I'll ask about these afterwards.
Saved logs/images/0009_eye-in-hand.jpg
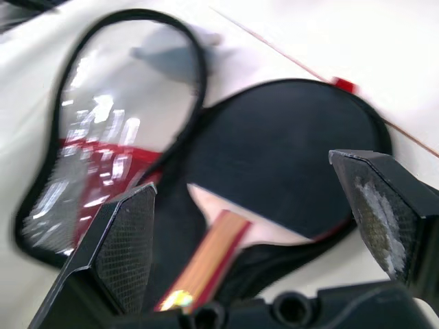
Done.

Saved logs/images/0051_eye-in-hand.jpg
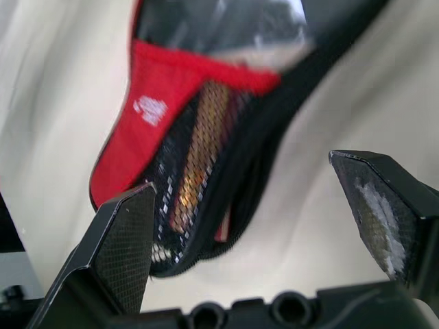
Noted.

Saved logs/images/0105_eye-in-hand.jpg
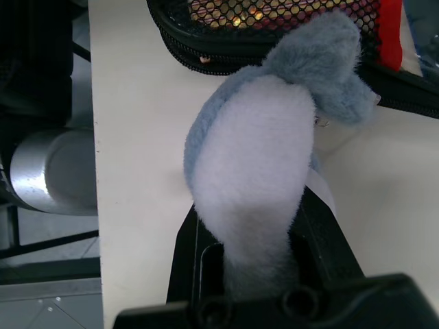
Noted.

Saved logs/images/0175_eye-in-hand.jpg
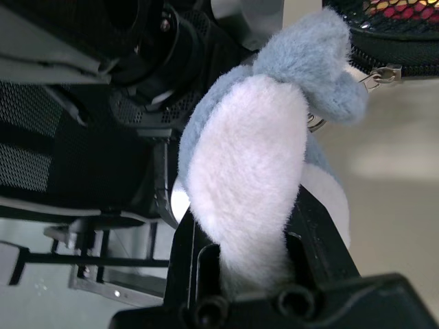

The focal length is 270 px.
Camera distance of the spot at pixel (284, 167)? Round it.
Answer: 2 in
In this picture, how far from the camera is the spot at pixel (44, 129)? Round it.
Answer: 20 in
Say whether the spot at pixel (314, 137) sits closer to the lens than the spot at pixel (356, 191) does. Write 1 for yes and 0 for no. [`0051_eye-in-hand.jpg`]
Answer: 0
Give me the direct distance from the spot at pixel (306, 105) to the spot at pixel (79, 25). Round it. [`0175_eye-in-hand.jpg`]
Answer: 4 in
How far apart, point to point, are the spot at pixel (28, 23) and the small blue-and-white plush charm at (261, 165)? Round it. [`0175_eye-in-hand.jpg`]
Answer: 5 in
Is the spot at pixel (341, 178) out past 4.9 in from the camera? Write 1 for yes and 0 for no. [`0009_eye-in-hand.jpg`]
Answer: 0
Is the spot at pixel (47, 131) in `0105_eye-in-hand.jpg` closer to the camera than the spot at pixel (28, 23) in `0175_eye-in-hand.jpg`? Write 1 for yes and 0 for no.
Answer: 0
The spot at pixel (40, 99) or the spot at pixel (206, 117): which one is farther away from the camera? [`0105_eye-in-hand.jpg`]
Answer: the spot at pixel (40, 99)
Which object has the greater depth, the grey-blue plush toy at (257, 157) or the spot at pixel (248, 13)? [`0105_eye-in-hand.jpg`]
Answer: the spot at pixel (248, 13)
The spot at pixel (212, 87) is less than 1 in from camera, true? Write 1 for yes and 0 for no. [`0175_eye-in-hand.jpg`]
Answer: 0
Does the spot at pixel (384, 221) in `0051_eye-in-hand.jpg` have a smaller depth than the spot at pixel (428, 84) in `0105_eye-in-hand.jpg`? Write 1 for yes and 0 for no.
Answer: 1
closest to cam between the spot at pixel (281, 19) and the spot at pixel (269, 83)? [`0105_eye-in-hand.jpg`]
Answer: the spot at pixel (269, 83)
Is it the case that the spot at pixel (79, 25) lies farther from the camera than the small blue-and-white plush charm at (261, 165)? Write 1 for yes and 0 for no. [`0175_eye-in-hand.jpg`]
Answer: 1
